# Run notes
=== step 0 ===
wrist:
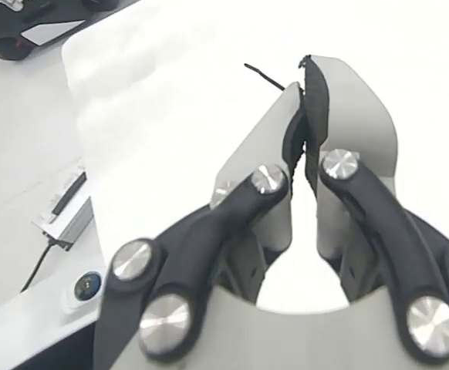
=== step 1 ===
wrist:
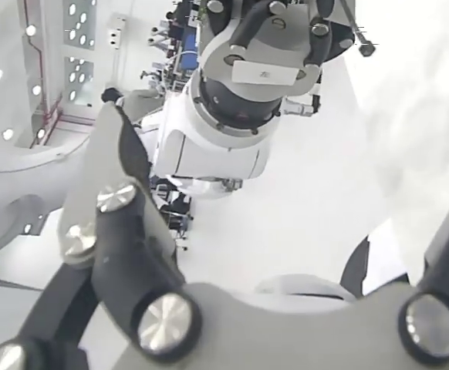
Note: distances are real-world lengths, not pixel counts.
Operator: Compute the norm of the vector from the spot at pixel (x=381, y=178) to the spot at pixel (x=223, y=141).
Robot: 20 cm
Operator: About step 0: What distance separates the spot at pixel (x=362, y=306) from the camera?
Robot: 7 cm
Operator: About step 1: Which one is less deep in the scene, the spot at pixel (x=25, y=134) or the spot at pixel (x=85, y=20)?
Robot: the spot at pixel (x=85, y=20)
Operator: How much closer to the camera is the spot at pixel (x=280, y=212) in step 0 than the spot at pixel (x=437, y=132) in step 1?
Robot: 19 cm
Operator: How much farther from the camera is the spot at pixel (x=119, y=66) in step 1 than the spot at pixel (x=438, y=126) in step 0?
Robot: 499 cm
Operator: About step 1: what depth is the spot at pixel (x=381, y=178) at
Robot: 37 cm
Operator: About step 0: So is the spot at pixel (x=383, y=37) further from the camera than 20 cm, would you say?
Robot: yes
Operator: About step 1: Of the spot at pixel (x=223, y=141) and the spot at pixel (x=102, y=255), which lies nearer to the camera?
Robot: the spot at pixel (x=102, y=255)
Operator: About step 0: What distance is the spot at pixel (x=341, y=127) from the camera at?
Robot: 9 cm
